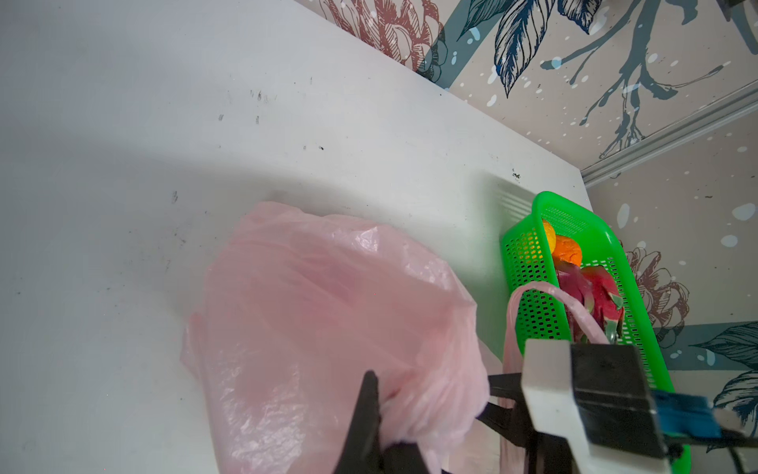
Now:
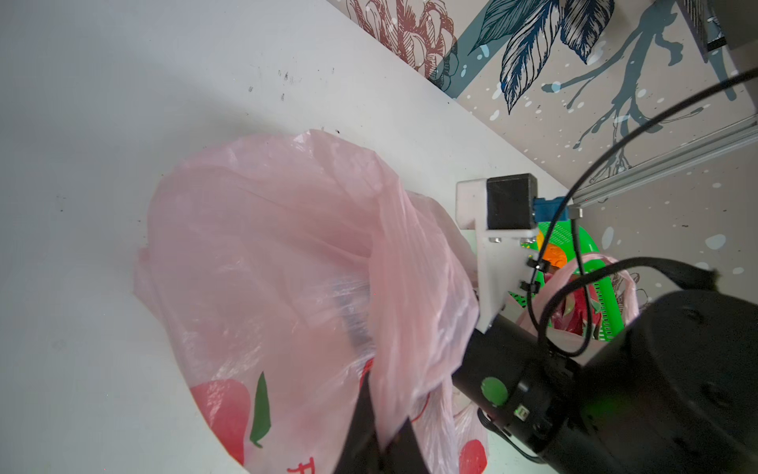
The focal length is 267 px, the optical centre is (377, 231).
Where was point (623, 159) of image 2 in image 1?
[635, 130]
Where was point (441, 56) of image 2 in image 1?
[428, 45]
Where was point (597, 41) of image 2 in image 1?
[600, 8]
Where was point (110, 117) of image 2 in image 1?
[65, 177]
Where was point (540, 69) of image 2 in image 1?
[538, 46]
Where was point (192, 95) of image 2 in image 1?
[155, 135]
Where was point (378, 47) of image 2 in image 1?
[359, 45]
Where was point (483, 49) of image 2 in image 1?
[473, 32]
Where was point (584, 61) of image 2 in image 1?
[586, 31]
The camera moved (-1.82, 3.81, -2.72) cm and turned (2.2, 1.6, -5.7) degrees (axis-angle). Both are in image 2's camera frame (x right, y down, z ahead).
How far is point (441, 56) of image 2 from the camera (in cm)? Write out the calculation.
Same point in image 1: (428, 45)
Lens distortion: small, but non-square pixels can throw off triangulation
Depth: about 56.8 cm
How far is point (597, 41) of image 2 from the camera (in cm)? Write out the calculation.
Same point in image 1: (600, 8)
Lens distortion: small, but non-square pixels can throw off triangulation
Depth: about 52.4 cm
